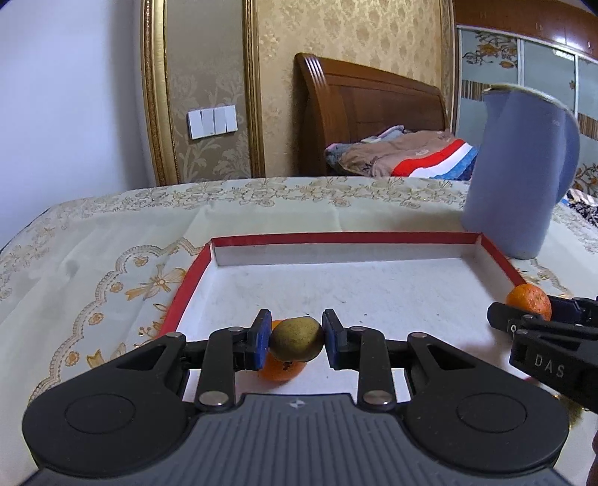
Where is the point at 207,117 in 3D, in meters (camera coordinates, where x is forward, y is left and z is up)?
(0.808, 0.287, 0.424)

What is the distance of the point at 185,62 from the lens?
26.49 inches

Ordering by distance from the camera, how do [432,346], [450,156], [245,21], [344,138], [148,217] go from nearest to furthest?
1. [432,346]
2. [148,217]
3. [245,21]
4. [344,138]
5. [450,156]

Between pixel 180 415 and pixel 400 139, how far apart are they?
4.916ft

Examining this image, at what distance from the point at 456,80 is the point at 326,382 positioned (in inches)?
146.36

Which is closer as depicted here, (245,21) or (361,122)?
(245,21)

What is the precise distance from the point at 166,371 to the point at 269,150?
1.111m

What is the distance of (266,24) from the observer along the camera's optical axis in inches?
32.91

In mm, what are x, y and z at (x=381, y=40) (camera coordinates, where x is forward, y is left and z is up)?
(1346, -536, 1312)

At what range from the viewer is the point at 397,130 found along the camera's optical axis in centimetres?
146.7

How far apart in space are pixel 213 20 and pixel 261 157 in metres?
0.563

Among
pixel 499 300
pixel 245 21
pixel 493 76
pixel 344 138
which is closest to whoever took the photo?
pixel 499 300

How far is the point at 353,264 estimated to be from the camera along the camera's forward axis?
30.3cm

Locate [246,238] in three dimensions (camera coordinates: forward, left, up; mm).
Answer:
(292, 52, 10)

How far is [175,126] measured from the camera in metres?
0.746

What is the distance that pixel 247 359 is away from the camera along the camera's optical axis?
0.320 feet

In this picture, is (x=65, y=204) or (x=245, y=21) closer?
(x=65, y=204)

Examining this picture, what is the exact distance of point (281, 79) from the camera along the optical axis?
1000mm

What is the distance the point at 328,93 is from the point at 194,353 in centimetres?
123.2

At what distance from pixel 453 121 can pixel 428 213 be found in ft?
10.736

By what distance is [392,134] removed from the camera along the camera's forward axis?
1.407 metres

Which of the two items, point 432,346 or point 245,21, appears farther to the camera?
point 245,21

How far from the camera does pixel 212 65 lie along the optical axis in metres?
0.741
